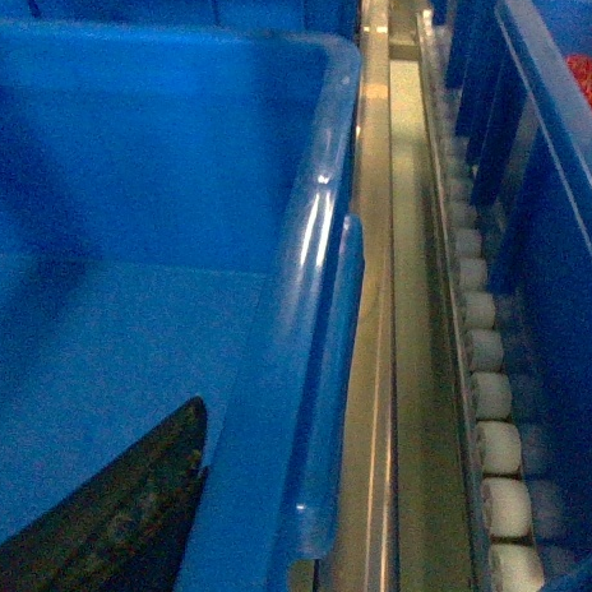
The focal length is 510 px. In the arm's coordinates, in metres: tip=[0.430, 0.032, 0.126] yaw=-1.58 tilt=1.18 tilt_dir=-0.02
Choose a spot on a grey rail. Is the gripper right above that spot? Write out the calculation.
Grey rail: pixel (380, 299)
Spot straight below the gripper: (363, 565)
Offset right in the picture ≈ 0.010 m
Offset up in the picture ≈ 0.157 m
Picture right, in the arm's axes = (cos(yaw), sin(yaw)) = (cos(-1.58), sin(-1.58)) = (-0.009, -1.000)
Picture up, in the arm's axes = (-sin(yaw), cos(yaw)) = (1.000, -0.009)
Move = offset right × picture right + offset up × picture up = 0.010 × (-0.009, -1.000) + 0.157 × (1.000, -0.009) = (0.157, -0.011) m
New position = tip + move = (0.430, 0.032) + (0.157, -0.011) = (0.587, 0.021) m
Distance to move = √(0.157² + (-0.011)²) = 0.157 m
Lined up (within 0.02 m)? 0.157 ≥ 0.02, so no
